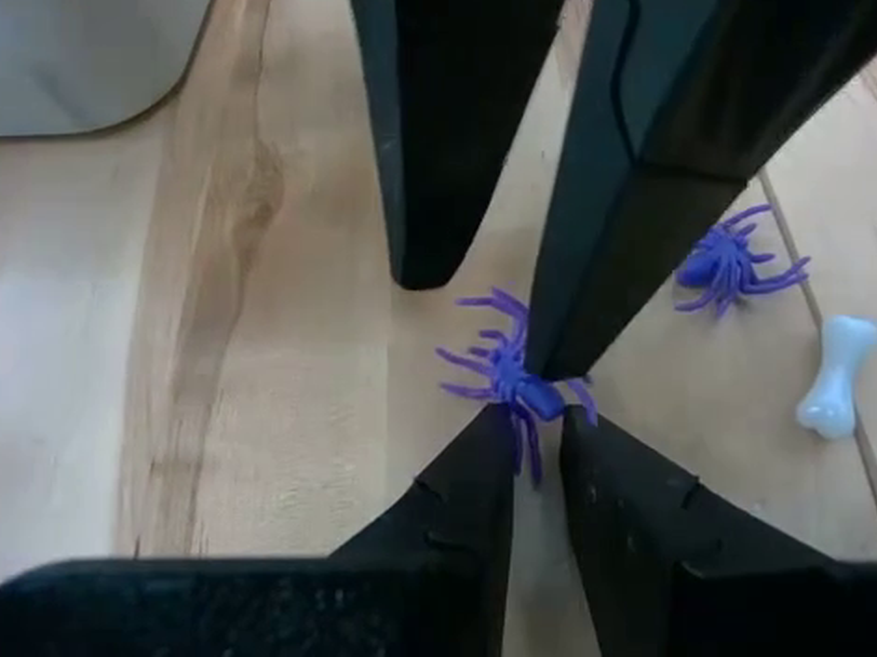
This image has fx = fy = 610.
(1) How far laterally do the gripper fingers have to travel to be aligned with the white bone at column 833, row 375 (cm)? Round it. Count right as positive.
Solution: +5
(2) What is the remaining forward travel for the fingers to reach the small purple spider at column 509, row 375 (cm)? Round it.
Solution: 1
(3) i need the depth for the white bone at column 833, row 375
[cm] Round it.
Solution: 11
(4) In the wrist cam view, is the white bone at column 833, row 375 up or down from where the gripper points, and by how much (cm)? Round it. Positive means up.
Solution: +1
